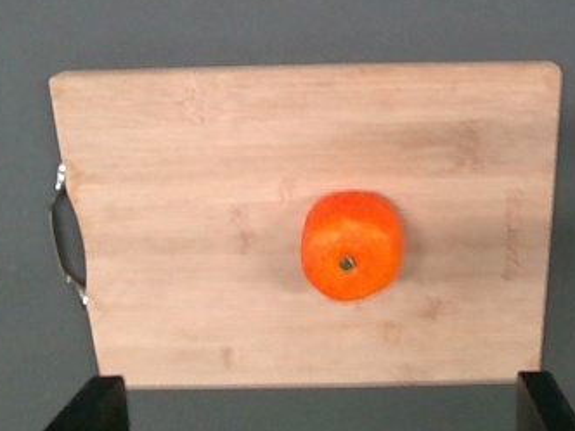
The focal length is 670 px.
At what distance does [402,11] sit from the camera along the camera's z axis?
0.419 m

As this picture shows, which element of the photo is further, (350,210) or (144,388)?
(144,388)

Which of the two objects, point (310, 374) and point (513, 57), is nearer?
point (513, 57)

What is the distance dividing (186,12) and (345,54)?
10.6 cm

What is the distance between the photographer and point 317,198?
0.462 metres

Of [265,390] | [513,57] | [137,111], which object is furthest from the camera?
[265,390]

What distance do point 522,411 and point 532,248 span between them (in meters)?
0.339

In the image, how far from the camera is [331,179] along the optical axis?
455 millimetres

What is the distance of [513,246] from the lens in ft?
1.506

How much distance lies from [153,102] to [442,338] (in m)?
0.264

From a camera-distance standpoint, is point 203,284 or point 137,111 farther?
point 203,284

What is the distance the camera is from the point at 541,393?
0.437 ft

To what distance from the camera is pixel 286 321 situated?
1.647 ft

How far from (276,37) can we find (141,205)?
0.489ft

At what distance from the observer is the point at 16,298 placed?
1.737ft

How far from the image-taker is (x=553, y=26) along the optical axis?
412 millimetres

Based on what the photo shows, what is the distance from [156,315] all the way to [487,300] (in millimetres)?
241

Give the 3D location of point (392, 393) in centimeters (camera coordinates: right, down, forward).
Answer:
(8.3, 13.9, 53.0)

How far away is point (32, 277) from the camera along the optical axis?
0.522 metres

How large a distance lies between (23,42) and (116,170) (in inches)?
4.03

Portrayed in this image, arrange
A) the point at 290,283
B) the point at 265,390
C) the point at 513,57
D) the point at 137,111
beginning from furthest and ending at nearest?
the point at 265,390 → the point at 290,283 → the point at 137,111 → the point at 513,57

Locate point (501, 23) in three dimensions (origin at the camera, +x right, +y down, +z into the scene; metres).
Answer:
(0.138, -0.125, 0.415)

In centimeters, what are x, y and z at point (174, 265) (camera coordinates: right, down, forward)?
(-7.9, 3.5, 49.4)
